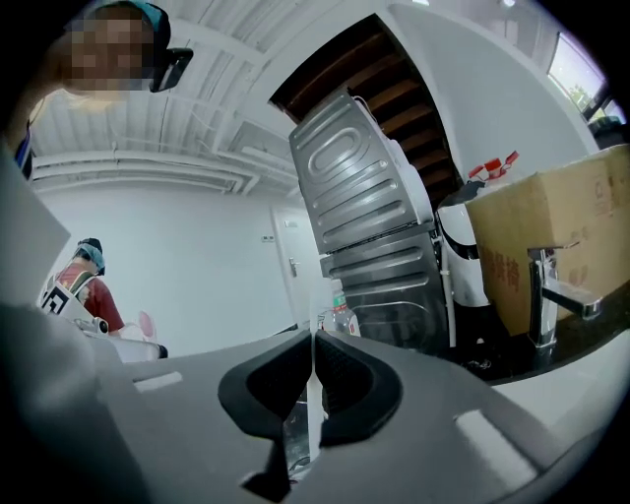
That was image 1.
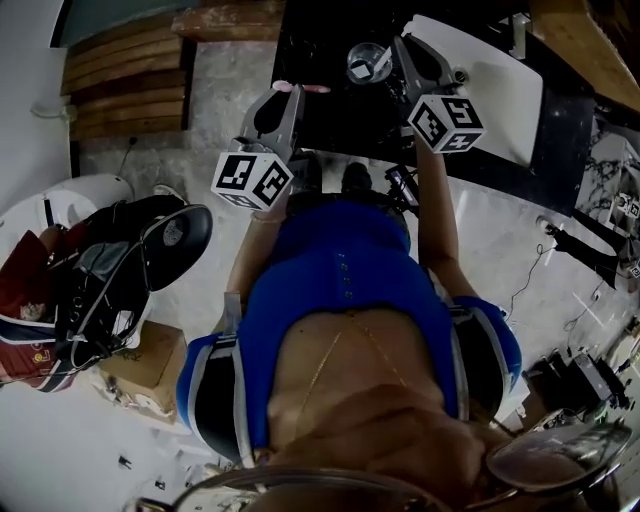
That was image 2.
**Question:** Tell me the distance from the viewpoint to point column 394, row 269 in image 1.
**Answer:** I'd say 52.1 centimeters.

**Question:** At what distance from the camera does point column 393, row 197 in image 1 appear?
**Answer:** The camera is 49.9 centimeters from point column 393, row 197 in image 1.

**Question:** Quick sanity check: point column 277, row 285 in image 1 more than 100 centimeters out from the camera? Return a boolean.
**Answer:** true

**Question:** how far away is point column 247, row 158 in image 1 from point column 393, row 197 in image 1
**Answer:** My estimate is 177.0 centimeters.

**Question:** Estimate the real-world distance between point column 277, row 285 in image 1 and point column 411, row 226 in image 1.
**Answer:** Close to 198.3 centimeters.

